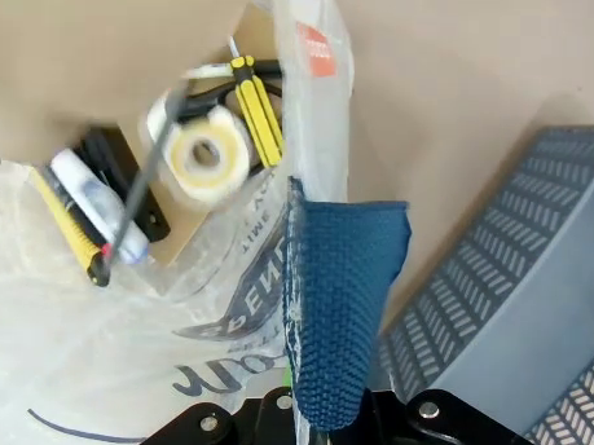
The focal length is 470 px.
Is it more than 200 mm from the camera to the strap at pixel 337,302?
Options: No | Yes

No

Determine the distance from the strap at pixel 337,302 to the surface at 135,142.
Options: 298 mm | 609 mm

298 mm

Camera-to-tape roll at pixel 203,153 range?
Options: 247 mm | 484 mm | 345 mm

345 mm

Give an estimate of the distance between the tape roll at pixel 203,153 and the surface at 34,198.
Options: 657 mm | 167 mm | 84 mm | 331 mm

167 mm

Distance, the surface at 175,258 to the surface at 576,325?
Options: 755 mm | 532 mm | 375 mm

375 mm

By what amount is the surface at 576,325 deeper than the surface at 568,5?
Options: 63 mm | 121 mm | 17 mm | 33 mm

63 mm

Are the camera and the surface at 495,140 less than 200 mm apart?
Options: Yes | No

No

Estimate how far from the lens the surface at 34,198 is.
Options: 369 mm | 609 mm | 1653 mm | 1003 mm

369 mm

